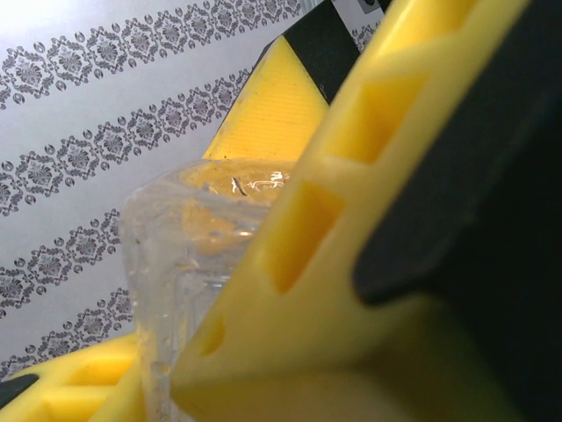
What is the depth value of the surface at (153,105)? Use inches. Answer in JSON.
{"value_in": 24.1}
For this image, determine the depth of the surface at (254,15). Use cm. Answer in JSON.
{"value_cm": 70.5}
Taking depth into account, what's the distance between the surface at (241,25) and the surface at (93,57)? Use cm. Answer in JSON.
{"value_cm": 29.5}
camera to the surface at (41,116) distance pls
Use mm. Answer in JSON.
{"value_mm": 515}
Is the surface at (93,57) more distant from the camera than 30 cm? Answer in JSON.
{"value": true}
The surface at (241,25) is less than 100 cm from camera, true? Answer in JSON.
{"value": true}
